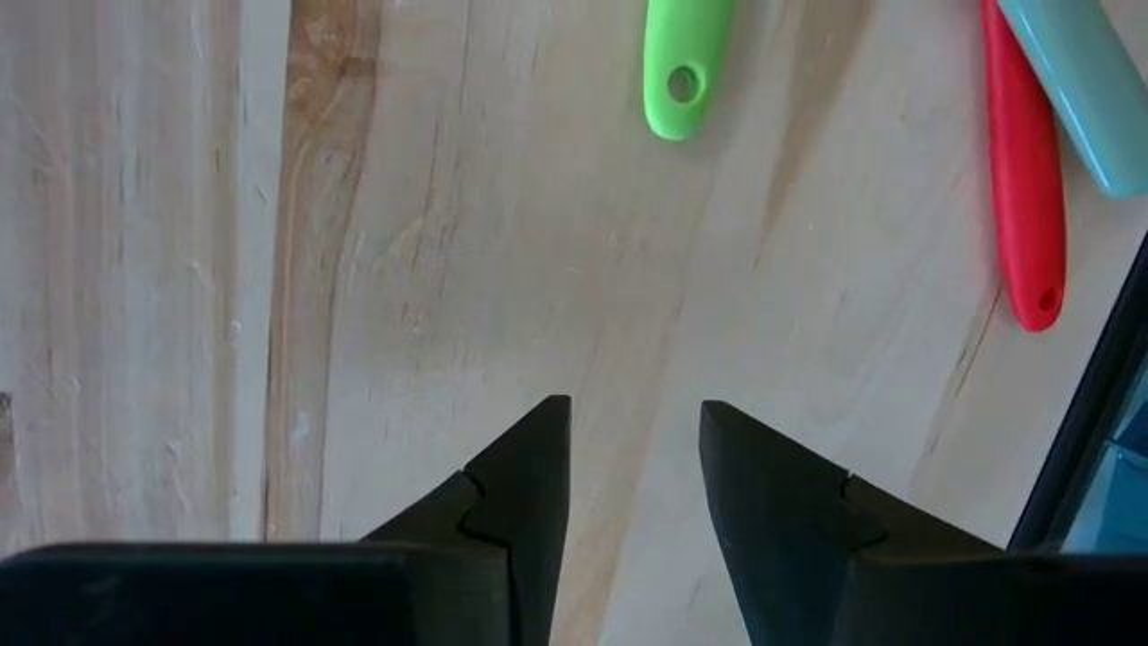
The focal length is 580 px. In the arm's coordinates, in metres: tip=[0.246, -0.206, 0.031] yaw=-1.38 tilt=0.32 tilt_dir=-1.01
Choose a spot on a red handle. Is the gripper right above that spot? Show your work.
Red handle: pixel (1025, 180)
Where the gripper would land: (584, 382)
Offset right in the image ≈ 0.109 m
Offset up in the image ≈ 0.046 m
Image right, in the arm's axes = (cos(yaw), sin(yaw)) = (cos(-1.38), sin(-1.38)) = (0.190, -0.982)
Image up, in the arm's axes = (-sin(yaw), cos(yaw)) = (0.982, 0.190)
Move = offset right × image right + offset up × image up = 0.109 × (0.190, -0.982) + 0.046 × (0.982, 0.190) = (0.066, -0.098) m
Goal = tip + move = (0.246, -0.206) + (0.066, -0.098) = (0.312, -0.304) m
Length of the move = √(0.066² + (-0.098)²) = 0.118 m
Lined up (within 0.02 m)? 0.118 ≥ 0.02, so no
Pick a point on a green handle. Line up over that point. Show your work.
Green handle: pixel (682, 72)
Where the gripper would land: (584, 382)
Offset right in the image ≈ 0.016 m
Offset up in the image ≈ 0.067 m
Image right, in the arm's axes = (cos(yaw), sin(yaw)) = (cos(-1.38), sin(-1.38)) = (0.190, -0.982)
Image up, in the arm's axes = (-sin(yaw), cos(yaw)) = (0.982, 0.190)
Move = offset right × image right + offset up × image up = 0.016 × (0.190, -0.982) + 0.067 × (0.982, 0.190) = (0.069, -0.003) m
Goal = tip + move = (0.246, -0.206) + (0.069, -0.003) = (0.315, -0.209) m
Length of the move = √(0.069² + (-0.003)²) = 0.069 m
Lined up before the move (within 0.02 m)? 0.069 ≥ 0.02, so no
